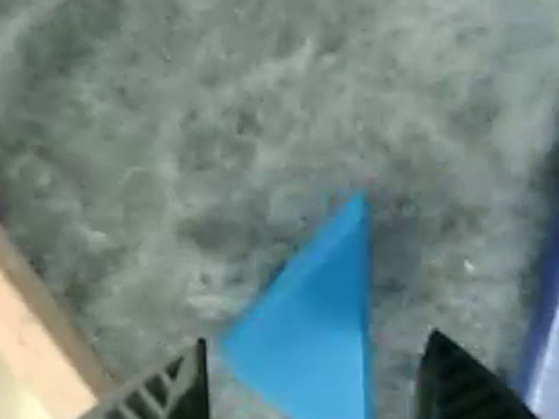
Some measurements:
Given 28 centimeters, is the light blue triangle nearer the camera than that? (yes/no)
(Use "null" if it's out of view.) yes
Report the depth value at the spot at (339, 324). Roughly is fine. About 12 centimeters.
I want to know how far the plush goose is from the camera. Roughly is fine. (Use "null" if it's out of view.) null
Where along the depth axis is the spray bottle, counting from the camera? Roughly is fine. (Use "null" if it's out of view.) null
